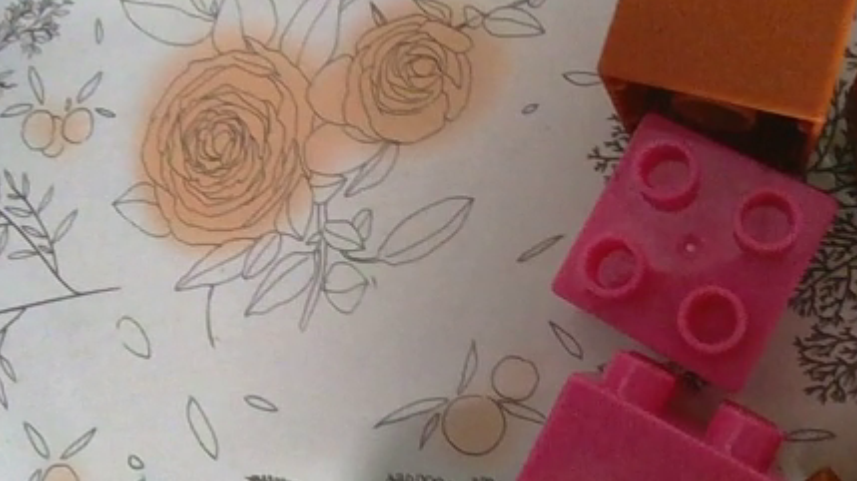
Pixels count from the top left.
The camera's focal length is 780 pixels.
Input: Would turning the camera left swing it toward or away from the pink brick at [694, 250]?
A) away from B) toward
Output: A
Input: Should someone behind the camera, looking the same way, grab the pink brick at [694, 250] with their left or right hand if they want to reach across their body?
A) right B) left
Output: B
